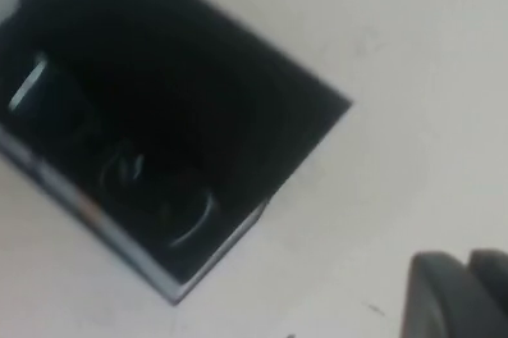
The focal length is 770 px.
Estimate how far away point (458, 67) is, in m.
0.451
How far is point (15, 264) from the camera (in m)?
0.390
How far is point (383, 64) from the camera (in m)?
0.449
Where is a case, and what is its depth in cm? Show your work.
Pixel: (201, 91)
Opposite edges: (53, 198), (215, 7)
Apparent span = sqrt((215 - 53)^2 + (198 - 7)^2) = 250 px
Physical span ≈ 12.7 cm
Depth = focal length * physical span / apparent span = 770 * 12.7 / 250 = 39.1 cm
